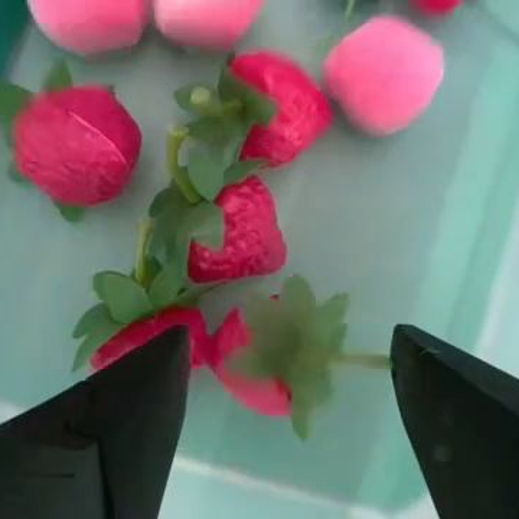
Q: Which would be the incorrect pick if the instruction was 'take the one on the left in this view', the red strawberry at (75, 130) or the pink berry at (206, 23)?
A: the pink berry
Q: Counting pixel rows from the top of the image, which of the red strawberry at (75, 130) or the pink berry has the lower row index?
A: the pink berry
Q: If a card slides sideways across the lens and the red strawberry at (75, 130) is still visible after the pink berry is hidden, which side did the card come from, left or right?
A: right
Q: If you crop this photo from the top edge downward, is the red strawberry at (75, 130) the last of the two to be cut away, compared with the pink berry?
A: yes
